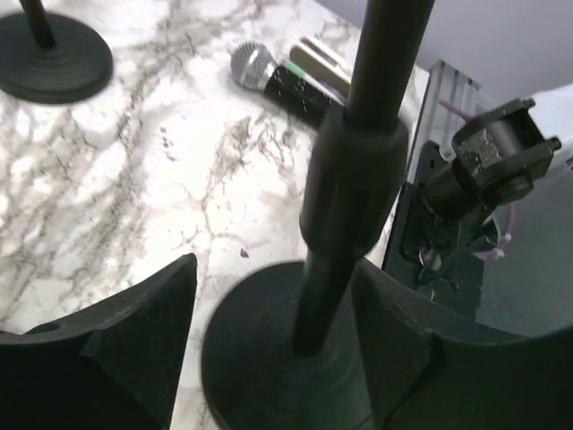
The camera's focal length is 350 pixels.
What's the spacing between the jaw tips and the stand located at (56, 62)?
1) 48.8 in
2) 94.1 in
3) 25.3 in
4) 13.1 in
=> 4) 13.1 in
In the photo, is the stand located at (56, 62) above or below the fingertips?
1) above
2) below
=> 1) above
